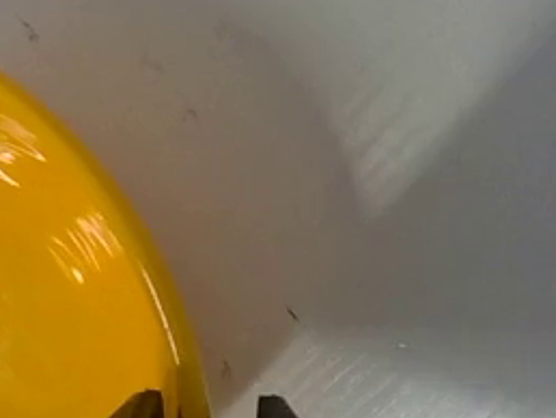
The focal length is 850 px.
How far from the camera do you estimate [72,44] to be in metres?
0.169

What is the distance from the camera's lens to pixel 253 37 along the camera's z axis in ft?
0.515

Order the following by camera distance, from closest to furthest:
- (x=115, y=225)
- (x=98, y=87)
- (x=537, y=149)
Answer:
(x=115, y=225), (x=537, y=149), (x=98, y=87)

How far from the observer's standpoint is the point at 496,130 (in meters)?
0.147

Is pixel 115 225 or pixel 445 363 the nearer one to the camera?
pixel 115 225

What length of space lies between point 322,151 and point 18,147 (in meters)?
0.056

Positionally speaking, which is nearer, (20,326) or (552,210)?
(552,210)

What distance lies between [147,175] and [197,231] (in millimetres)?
15

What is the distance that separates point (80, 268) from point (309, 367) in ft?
0.161

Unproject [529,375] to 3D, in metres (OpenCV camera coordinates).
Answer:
(0.045, 0.030, 0.153)

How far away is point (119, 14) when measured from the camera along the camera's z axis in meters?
0.165

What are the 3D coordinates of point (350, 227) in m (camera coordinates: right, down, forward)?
(0.013, 0.004, 0.158)

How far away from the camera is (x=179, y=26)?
16.1 centimetres

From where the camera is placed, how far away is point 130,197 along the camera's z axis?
172 millimetres

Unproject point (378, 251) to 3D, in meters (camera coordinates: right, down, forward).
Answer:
(0.018, 0.008, 0.157)

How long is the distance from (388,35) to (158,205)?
2.18 inches

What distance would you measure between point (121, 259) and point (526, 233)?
7.4 centimetres

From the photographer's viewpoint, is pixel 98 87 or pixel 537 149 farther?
pixel 98 87

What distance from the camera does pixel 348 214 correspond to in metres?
0.158

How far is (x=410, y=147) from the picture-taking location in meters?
0.152

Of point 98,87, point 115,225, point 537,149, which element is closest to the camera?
point 115,225

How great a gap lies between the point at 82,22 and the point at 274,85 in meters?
0.041

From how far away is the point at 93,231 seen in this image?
0.532ft
